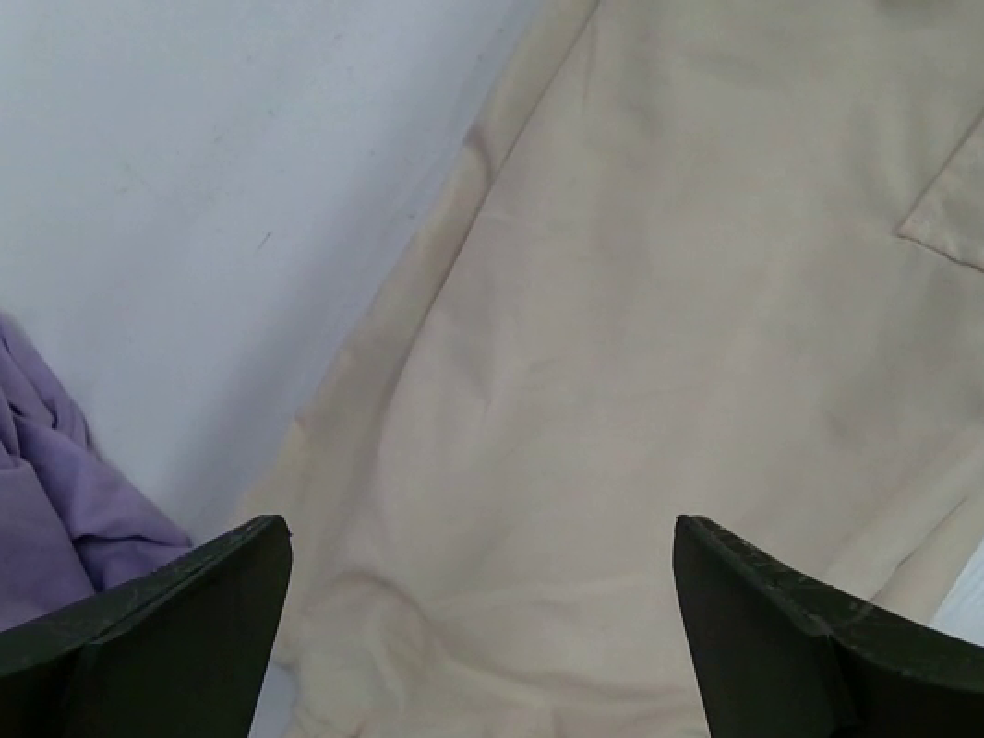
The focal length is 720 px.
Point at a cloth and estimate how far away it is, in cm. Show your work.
Position in the image: (763, 286)
Edge pixels: (414, 249), (953, 578)
Apparent span = √((953 − 414)² + (578 − 249)²) = 631 px
Actual span ≈ 25.8 cm
Distance = focal length × actual span ÷ apparent span = 720 × 25.8 ÷ 631 = 29.4 cm
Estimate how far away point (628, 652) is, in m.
0.284
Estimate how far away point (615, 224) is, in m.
0.284
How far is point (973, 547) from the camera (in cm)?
25.3
